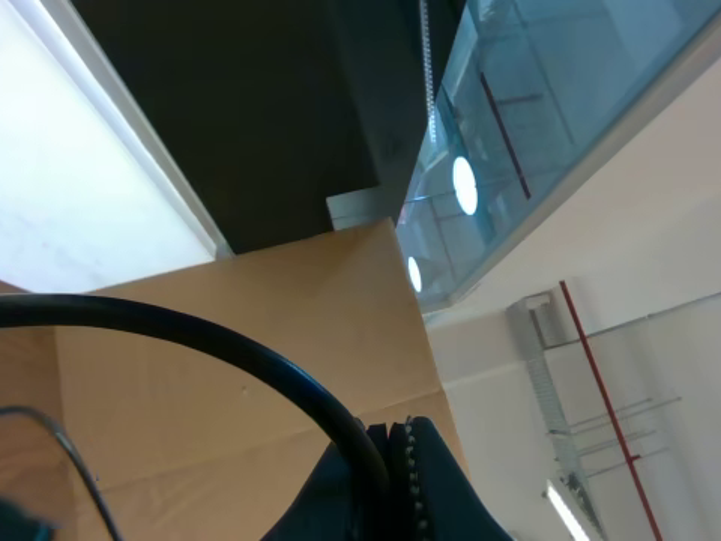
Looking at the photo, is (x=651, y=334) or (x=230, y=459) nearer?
(x=230, y=459)

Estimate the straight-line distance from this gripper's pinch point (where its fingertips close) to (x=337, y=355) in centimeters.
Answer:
98.3

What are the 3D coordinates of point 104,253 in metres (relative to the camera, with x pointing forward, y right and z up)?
(0.947, -0.483, 0.033)

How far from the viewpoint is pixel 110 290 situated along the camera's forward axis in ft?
3.621

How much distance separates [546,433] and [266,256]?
2954mm

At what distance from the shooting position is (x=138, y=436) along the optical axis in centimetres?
102.4

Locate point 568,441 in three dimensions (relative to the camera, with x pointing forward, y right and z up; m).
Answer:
(3.084, 1.352, -1.108)

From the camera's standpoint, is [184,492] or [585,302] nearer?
[184,492]

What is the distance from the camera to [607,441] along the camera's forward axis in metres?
2.978

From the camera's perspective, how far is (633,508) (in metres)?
2.854

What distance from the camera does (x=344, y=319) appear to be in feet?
3.566

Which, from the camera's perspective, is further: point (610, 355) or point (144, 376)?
point (610, 355)

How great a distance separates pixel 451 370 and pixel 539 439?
0.777m

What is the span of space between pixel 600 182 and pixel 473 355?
238.3cm

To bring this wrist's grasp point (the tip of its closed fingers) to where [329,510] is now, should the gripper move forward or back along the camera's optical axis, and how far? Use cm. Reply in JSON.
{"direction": "back", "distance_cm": 3.4}

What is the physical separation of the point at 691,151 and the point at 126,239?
4.434ft

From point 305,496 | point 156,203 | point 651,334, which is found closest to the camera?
point 305,496

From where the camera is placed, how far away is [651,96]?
3.152 feet

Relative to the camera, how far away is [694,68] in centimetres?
86.9

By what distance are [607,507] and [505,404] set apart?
877 millimetres

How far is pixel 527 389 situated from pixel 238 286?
2.890 metres

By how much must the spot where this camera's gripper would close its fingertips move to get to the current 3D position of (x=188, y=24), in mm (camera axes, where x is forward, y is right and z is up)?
(462, -197, 310)

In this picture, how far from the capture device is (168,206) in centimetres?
84.6

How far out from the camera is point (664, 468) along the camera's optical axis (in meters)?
2.844

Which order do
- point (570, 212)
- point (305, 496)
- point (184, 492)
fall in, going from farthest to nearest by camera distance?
point (570, 212)
point (184, 492)
point (305, 496)

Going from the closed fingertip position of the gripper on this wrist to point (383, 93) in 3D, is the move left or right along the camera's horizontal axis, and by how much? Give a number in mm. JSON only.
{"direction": "right", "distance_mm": 33}

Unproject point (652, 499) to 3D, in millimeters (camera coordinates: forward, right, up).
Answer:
(2806, 1754, -1377)
